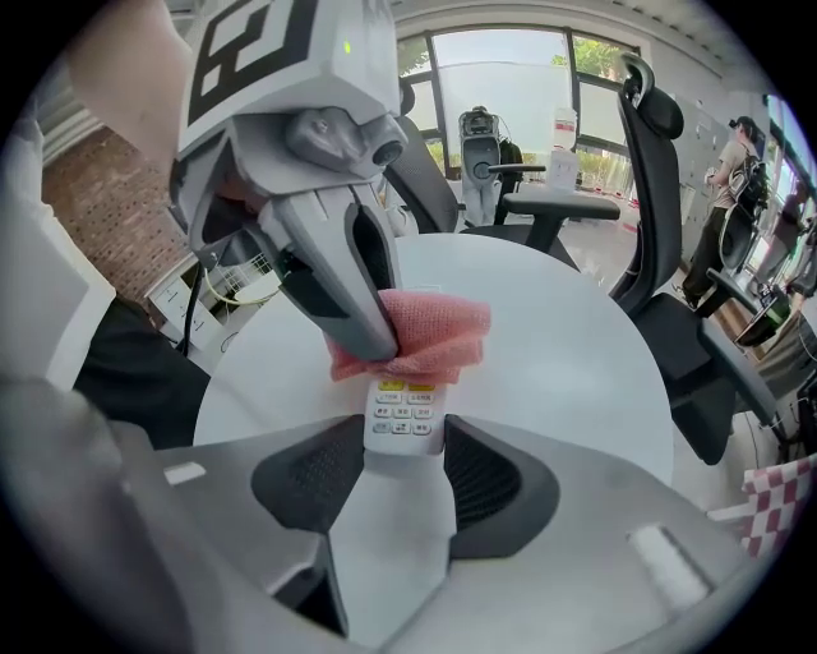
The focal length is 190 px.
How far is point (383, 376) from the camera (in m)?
0.124
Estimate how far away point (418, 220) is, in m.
0.478
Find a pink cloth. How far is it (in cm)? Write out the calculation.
Pixel: (441, 330)
Endpoints: (406, 380), (410, 291)
Size in pixels = sqrt((410 - 406)^2 + (380 - 291)^2) = 89 px
Real size ≈ 5.7 cm
Depth = focal length * real size / size in pixels = 190 * 5.7 / 89 = 12.2 cm
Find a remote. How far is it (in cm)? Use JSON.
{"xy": [404, 414], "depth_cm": 9.8}
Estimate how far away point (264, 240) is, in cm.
8.3
